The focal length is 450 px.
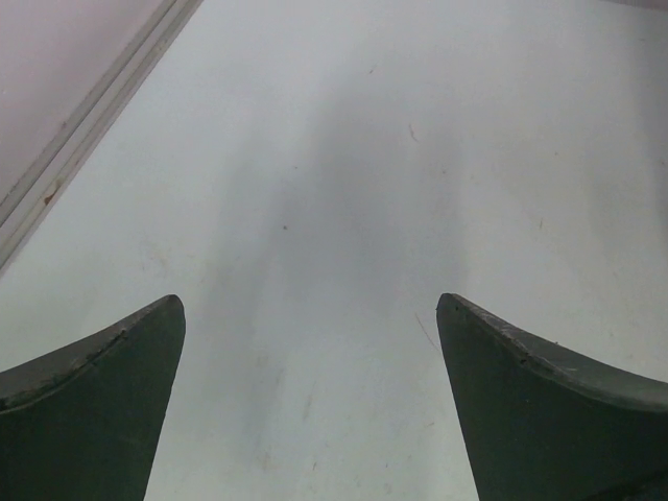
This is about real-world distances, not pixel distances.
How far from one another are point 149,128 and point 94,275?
0.12 meters

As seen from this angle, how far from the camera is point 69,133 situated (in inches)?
13.12

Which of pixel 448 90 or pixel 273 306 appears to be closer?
pixel 273 306

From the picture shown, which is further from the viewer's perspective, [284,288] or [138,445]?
[284,288]

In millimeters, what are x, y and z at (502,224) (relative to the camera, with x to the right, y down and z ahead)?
(105, -16, 286)

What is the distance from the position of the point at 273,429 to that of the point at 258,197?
141 mm

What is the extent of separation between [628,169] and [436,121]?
136 millimetres

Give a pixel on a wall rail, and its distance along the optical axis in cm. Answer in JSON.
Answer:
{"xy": [56, 167], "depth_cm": 30.9}

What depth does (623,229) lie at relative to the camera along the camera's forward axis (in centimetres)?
29.1

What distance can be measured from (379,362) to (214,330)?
0.09 metres

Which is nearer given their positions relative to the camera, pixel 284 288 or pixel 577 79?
pixel 284 288

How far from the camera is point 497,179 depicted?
12.05 inches

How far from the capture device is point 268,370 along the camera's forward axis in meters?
0.23

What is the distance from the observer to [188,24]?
381 millimetres

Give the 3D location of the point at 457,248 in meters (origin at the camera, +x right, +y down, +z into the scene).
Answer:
(0.074, -0.001, 0.274)

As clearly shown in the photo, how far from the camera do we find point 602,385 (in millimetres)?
77

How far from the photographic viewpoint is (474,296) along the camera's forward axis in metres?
0.26

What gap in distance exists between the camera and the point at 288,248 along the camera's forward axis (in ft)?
0.87
